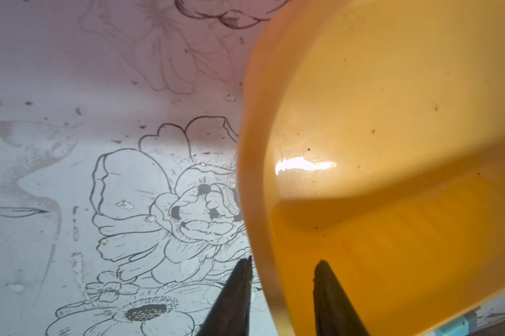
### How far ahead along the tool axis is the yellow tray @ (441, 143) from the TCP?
Still 0.076 m.

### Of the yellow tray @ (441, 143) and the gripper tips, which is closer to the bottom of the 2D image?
The gripper tips are nearer the bottom of the 2D image than the yellow tray @ (441, 143).

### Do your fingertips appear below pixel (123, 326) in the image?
No.

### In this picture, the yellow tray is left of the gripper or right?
Going by the photo, right.

